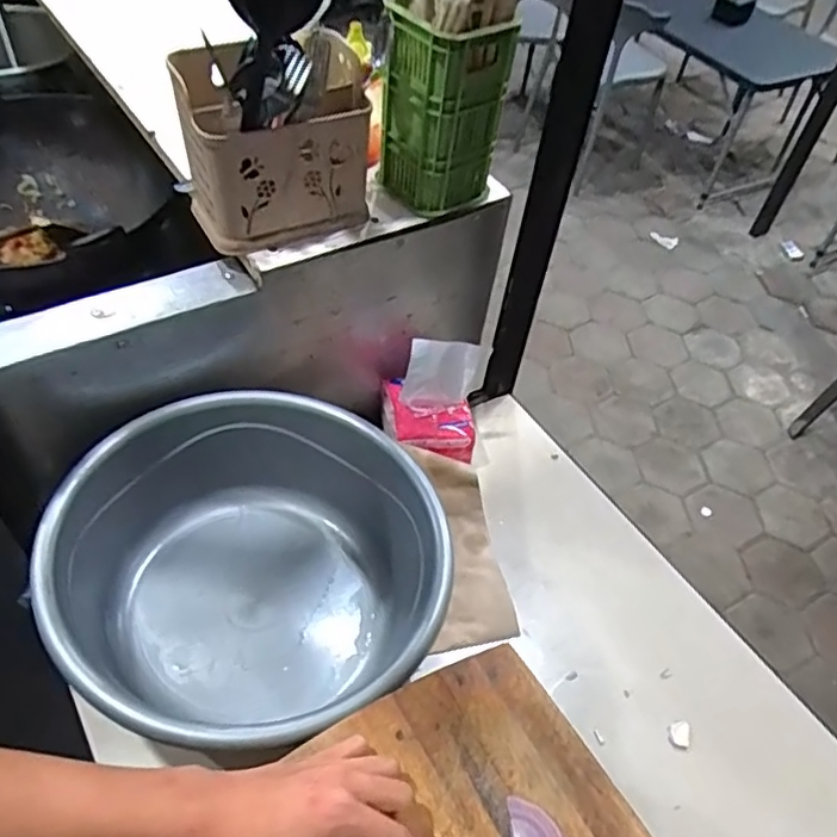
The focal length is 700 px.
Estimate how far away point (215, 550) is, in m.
0.563
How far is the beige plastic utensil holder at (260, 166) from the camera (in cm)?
64.0
